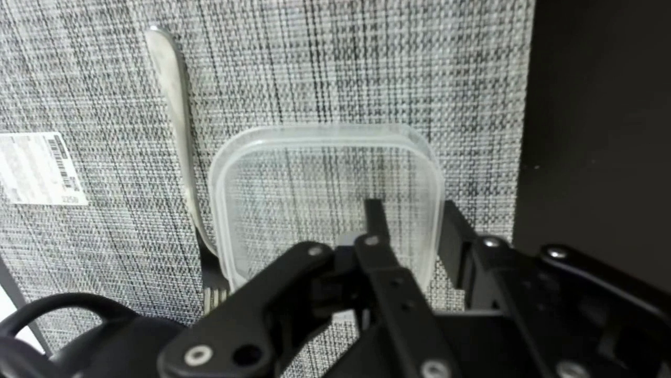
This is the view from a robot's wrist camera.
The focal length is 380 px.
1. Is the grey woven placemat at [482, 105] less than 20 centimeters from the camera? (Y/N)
Y
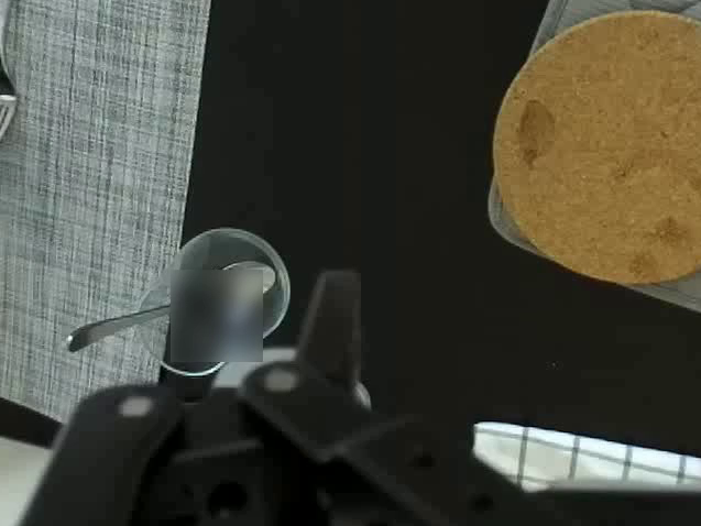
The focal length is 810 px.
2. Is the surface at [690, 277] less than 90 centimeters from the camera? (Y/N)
Y
